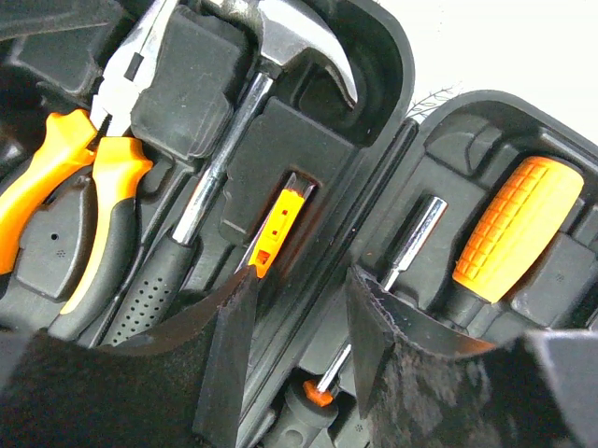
[request] Checking: how far is the thin metal shaft from my camera right now?
[reply] 152 millimeters
[request] Give an estimate of the overall length of the thick orange handle.
[reply] 77 millimeters
[request] If you stretched a string from the thin metal shaft at (411, 244) straight to the thick orange handle at (519, 224), how long would it be?
[reply] 43 millimeters
